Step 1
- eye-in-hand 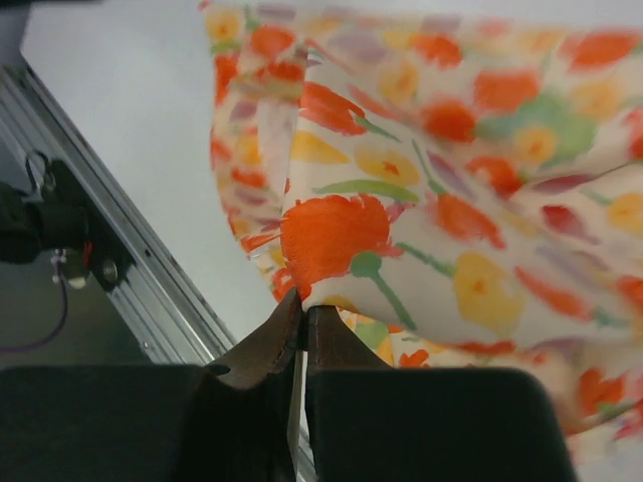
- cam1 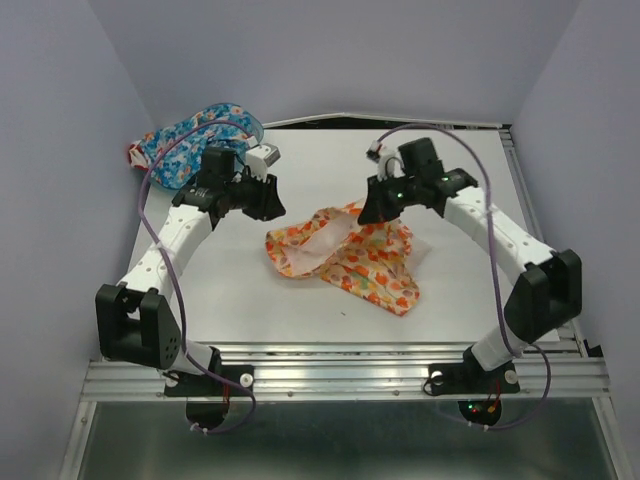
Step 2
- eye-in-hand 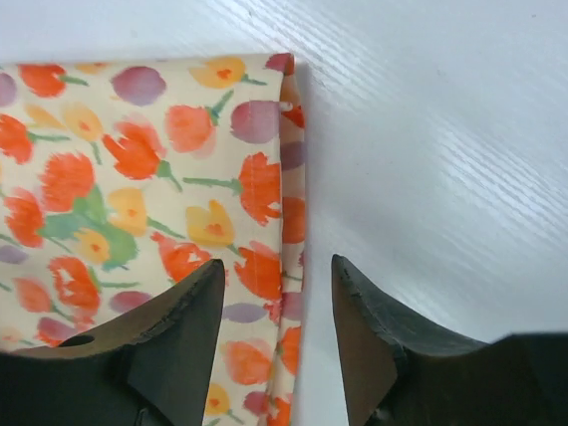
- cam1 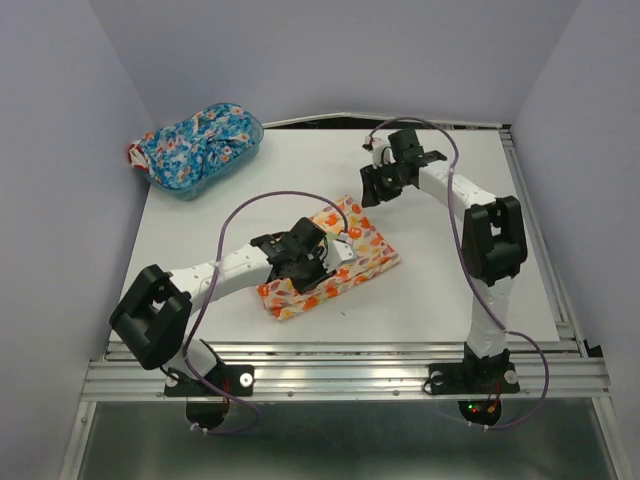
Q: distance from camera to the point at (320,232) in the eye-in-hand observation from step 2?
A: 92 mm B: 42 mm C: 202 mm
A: C: 202 mm
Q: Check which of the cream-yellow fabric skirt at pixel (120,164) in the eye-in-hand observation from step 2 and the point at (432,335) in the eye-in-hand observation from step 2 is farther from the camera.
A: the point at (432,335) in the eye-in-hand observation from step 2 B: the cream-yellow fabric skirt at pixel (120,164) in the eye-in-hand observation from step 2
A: B: the cream-yellow fabric skirt at pixel (120,164) in the eye-in-hand observation from step 2
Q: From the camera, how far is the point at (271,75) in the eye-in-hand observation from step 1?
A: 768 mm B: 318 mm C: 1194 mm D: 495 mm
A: B: 318 mm
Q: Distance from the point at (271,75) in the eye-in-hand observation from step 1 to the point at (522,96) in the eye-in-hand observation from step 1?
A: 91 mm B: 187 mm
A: B: 187 mm
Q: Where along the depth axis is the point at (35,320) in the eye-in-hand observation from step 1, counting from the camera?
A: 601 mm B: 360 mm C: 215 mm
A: A: 601 mm
